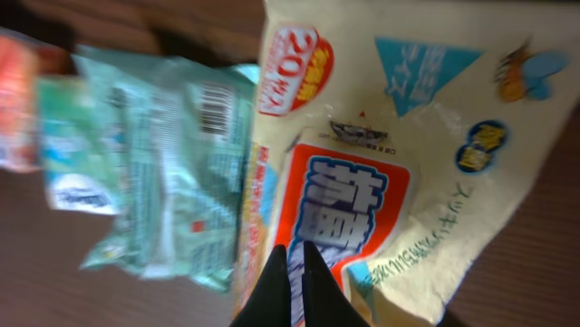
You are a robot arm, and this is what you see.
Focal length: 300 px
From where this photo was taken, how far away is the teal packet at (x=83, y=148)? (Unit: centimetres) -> 14.0 cm.
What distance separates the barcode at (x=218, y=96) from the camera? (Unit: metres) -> Around 0.140 m.
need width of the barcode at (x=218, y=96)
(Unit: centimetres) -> 1.5 cm
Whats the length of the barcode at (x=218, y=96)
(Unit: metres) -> Best guess, 0.026 m.
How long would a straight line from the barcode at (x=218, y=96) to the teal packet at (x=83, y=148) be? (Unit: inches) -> It's about 2.7 in.
